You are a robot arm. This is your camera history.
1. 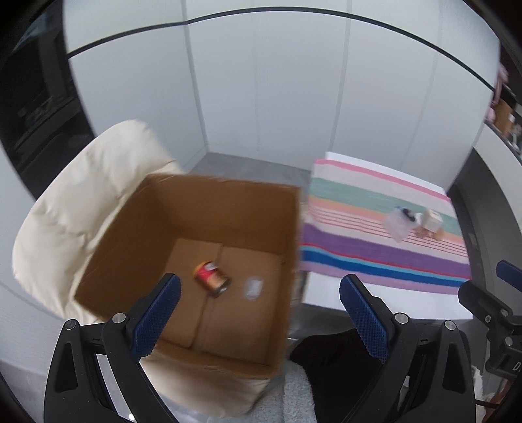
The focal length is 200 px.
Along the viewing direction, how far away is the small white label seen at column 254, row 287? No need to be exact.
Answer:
41 cm
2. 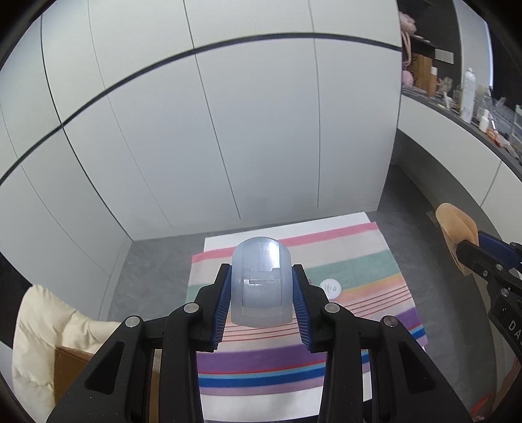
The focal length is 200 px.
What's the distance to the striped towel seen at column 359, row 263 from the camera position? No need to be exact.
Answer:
48 cm
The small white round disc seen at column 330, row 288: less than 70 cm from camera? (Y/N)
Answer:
Y
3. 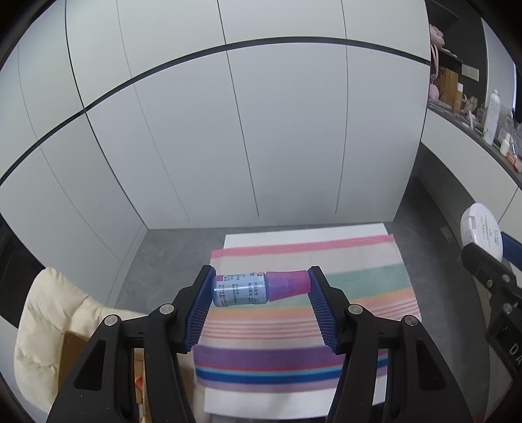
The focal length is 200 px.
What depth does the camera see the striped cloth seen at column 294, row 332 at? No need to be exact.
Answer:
41 cm
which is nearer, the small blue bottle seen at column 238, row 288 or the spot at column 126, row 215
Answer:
The small blue bottle seen at column 238, row 288
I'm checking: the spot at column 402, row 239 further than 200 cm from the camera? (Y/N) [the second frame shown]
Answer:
N
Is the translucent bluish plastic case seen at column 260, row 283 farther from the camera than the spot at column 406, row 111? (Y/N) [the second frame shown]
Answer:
N
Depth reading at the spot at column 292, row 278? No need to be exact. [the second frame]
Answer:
11 cm
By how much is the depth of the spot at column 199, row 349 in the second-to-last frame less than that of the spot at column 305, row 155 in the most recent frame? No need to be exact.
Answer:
82 cm
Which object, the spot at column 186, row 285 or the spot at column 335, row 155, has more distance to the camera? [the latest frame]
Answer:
The spot at column 186, row 285
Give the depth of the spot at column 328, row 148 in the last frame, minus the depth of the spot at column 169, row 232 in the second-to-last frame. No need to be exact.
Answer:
-41 cm
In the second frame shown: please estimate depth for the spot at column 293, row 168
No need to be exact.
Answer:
95 cm
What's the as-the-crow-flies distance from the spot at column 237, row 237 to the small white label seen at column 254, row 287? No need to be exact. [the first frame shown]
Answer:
11 cm
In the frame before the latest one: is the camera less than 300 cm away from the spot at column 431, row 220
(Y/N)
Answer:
Y
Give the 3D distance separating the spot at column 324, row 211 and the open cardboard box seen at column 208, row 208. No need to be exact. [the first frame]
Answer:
29 cm
